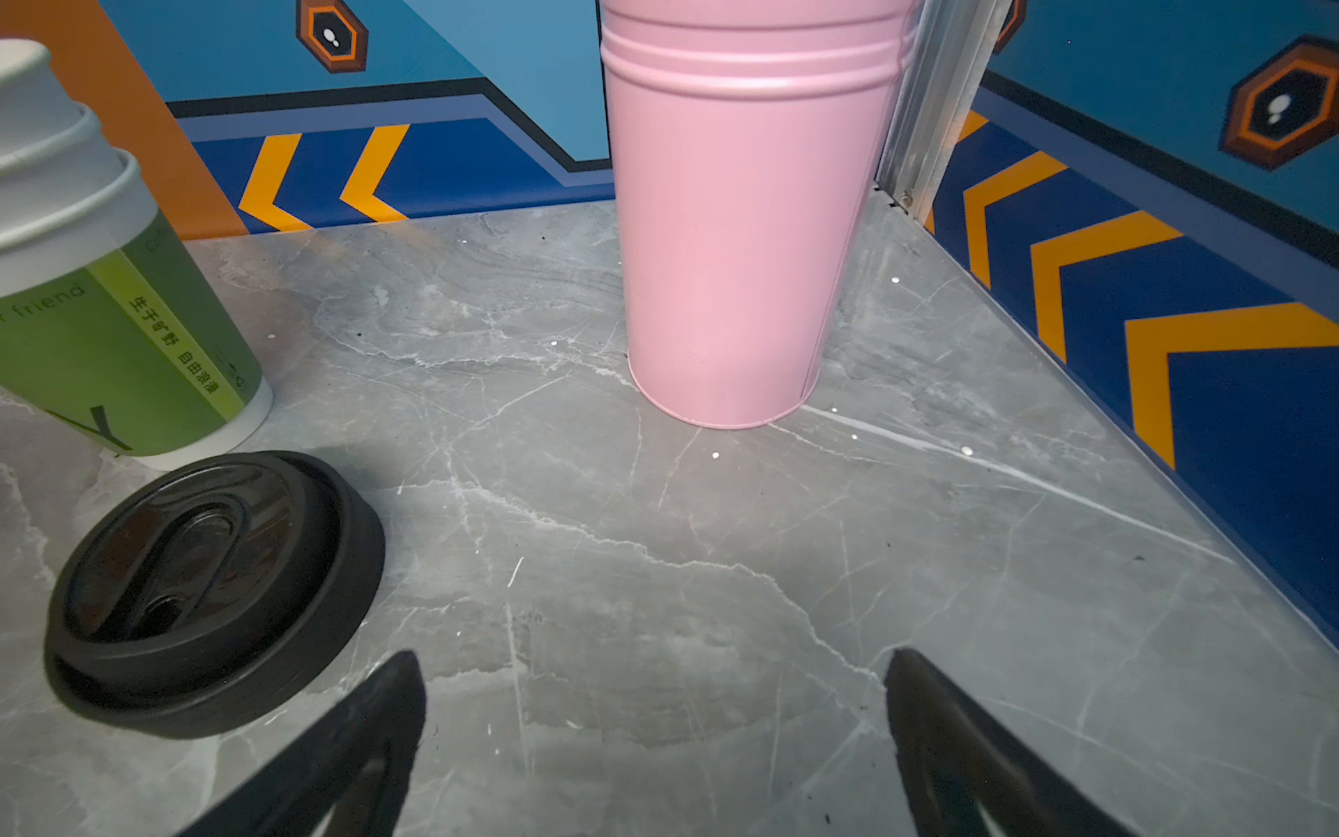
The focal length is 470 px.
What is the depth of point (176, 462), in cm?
22.0
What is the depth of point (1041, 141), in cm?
31.7
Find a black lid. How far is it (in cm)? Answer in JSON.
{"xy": [216, 588], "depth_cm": 14.7}
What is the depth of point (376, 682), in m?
0.082
